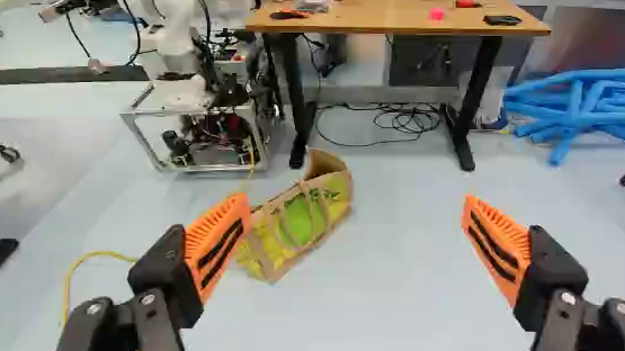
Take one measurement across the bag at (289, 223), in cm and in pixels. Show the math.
Real size ≈ 49.9 cm
Edges: (246, 269), (345, 164)
Size in the image = √((345 − 246)² + (269 − 164)²) = 144 px
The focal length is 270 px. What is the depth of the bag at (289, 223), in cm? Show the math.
Depth = focal length × real size / size in the image = 270 × 49.9 / 144 = 93.6 cm
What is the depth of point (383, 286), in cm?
94.9
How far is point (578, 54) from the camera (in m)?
1.735
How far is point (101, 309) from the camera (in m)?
0.099
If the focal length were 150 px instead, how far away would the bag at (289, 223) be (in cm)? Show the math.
Depth = focal length × real size / size in the image = 150 × 49.9 / 144 = 52.0 cm
